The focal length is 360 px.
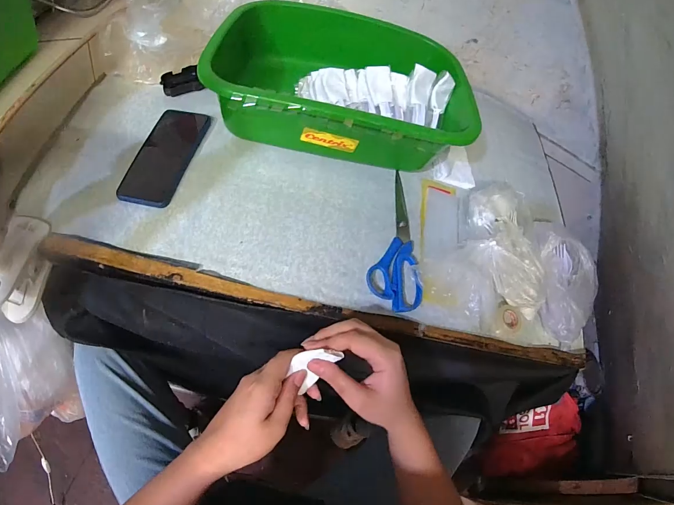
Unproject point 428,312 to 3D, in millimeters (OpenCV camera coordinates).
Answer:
(114, 74, 432)

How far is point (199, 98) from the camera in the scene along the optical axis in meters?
0.518

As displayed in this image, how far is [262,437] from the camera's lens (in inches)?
10.98

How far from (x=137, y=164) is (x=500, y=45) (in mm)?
745

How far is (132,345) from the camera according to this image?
484 millimetres

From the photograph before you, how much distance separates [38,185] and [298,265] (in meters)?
0.408

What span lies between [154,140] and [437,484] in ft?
2.228

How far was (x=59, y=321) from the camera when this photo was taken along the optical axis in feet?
1.414

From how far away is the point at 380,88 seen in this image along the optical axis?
1.625 feet

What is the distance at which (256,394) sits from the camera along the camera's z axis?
11.45 inches

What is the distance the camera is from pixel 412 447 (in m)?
0.332

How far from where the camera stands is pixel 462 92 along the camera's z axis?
0.494 m

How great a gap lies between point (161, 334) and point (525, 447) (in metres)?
1.176

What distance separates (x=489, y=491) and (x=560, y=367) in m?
0.798

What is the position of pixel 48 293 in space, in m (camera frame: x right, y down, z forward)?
(-0.453, 0.048, 0.423)

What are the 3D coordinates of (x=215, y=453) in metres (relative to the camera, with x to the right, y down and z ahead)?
(-0.110, 0.177, 0.269)

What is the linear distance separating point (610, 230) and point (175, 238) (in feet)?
3.658

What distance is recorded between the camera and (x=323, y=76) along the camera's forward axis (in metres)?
0.501
